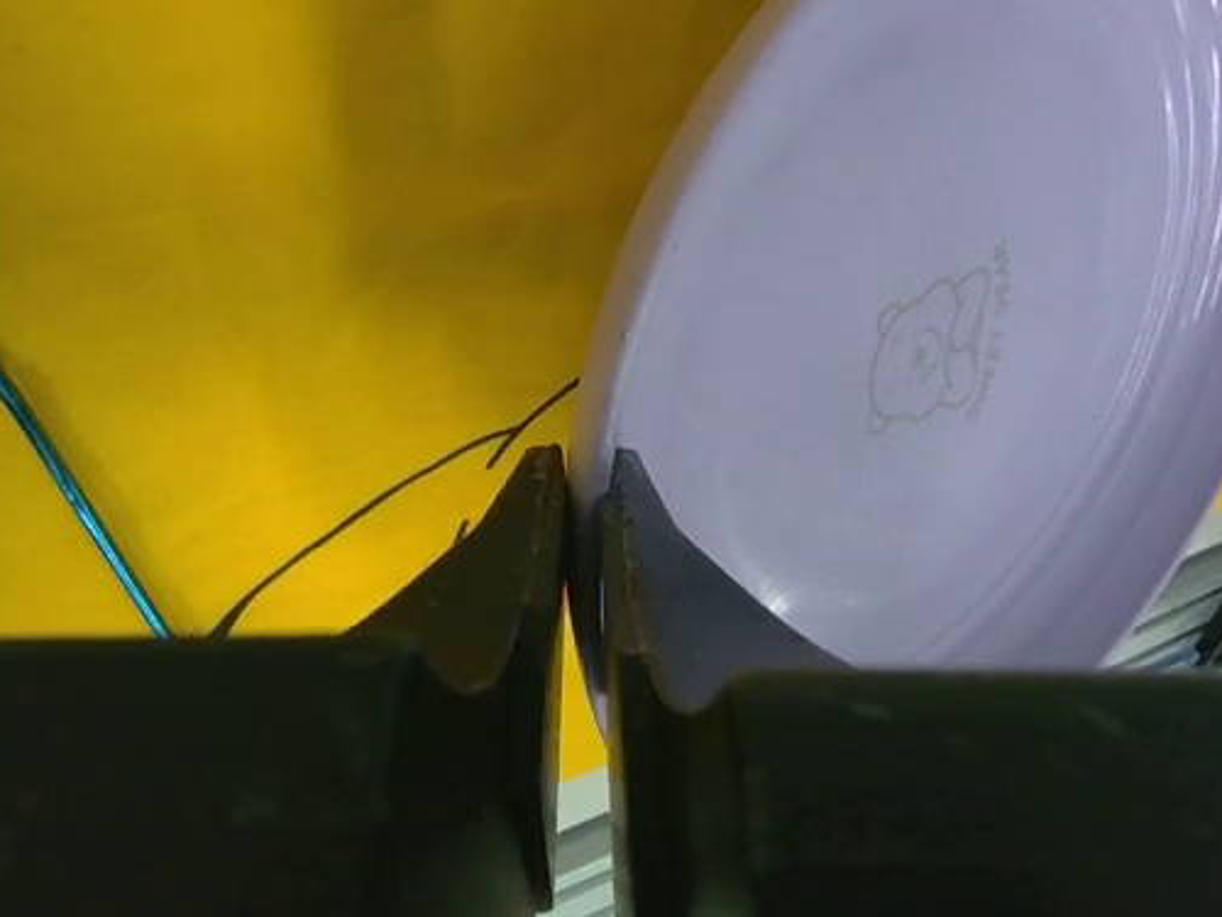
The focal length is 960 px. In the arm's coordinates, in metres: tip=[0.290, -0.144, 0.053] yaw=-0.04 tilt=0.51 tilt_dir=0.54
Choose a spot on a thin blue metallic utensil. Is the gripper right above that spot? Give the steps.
Thin blue metallic utensil: at (64, 475)
Going straight down, the gripper lands at: (496, 350)
Offset right in the picture ≈ -0.076 m
Offset up in the picture ≈ -0.002 m
Picture right, in the arm's axes = (cos(yaw), sin(yaw)) = (cos(-0.04), sin(-0.04)) = (0.999, -0.040)
Picture up, in the arm's axes = (-sin(yaw), cos(yaw)) = (0.040, 0.999)
Move = offset right · picture right + offset up · picture up = -0.076 · (0.999, -0.040) + (-0.002) · (0.040, 0.999) = (-0.076, 0.001) m
New position = tip + move = (0.290, -0.144) + (-0.076, 0.001) = (0.214, -0.143) m
Distance to move = √((-0.076)² + 0.001²) = 0.076 m
Lined up (within 0.02 m)? 0.076 ≥ 0.02, so no
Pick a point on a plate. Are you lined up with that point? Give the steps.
Plate: at (981, 255)
Going straight down, the gripper lands at: (496, 350)
Offset right in the picture ≈ 0.098 m
Offset up in the picture ≈ 0.006 m
Picture right, in the arm's axes = (cos(yaw), sin(yaw)) = (cos(-0.04), sin(-0.04)) = (0.999, -0.040)
Picture up, in the arm's axes = (-sin(yaw), cos(yaw)) = (0.040, 0.999)
Move = offset right · picture right + offset up · picture up = 0.098 · (0.999, -0.040) + 0.006 · (0.040, 0.999) = (0.098, 0.002) m
New position = tip + move = (0.290, -0.144) + (0.098, 0.002) = (0.388, -0.142) m
Distance to move = √(0.098² + 0.002²) = 0.098 m
Lined up (within 0.02 m)? 0.098 ≥ 0.02, so no
